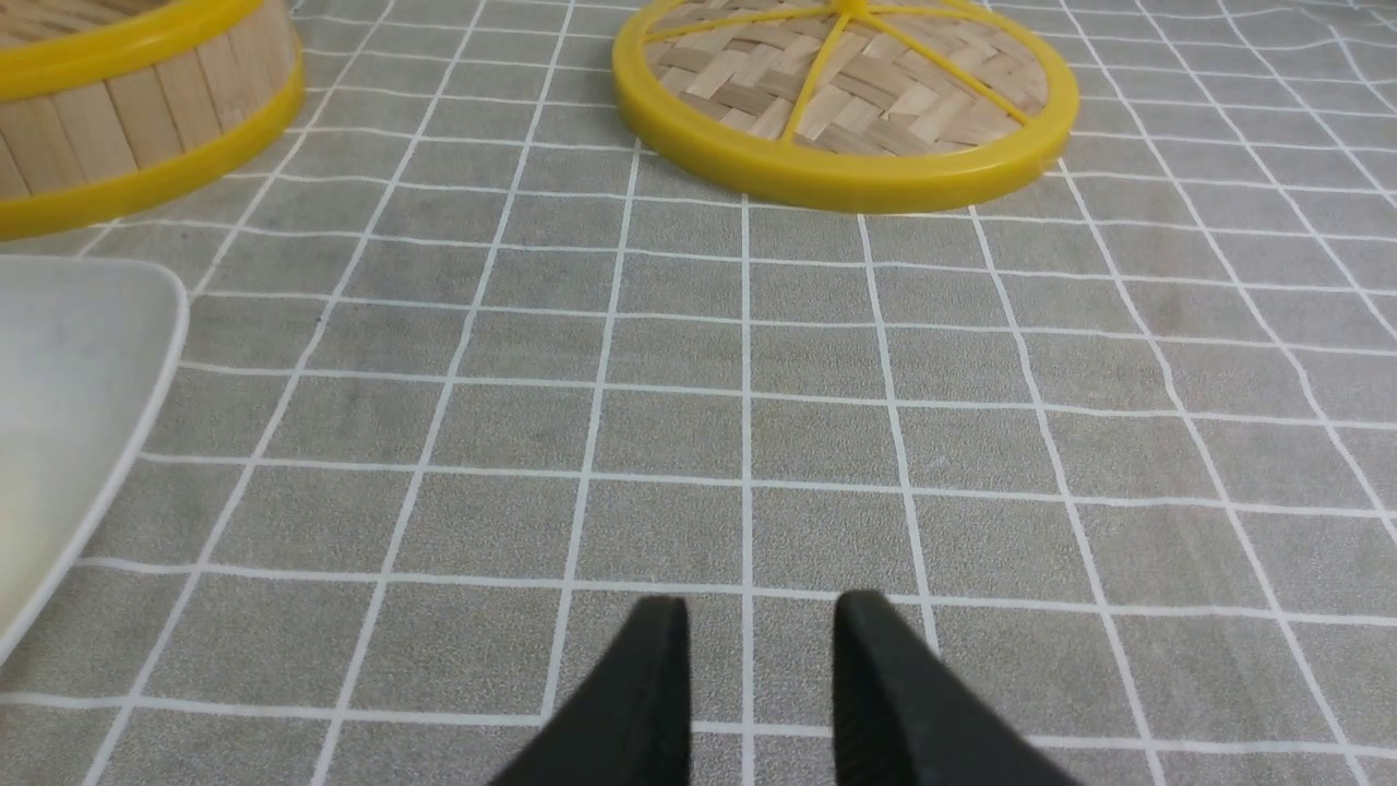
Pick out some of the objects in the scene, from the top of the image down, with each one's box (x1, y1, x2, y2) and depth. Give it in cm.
1. yellow bamboo steamer basket: [0, 0, 303, 239]; 36.0 cm
2. yellow bamboo steamer basket: [612, 0, 1079, 213]; 43.5 cm
3. white bowl: [0, 255, 188, 663]; 30.9 cm

